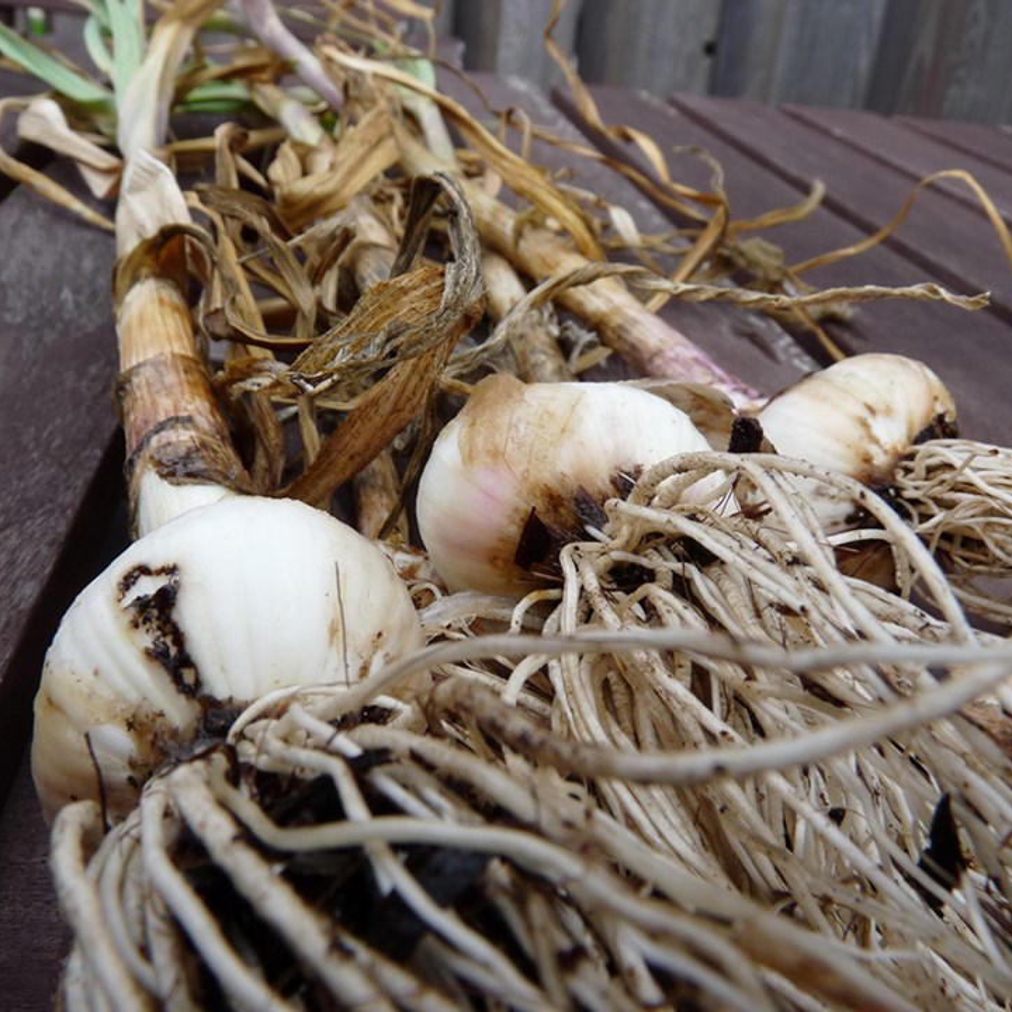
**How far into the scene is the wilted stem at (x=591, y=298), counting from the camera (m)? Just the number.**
0.353

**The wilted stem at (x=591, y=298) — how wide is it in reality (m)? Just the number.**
0.011

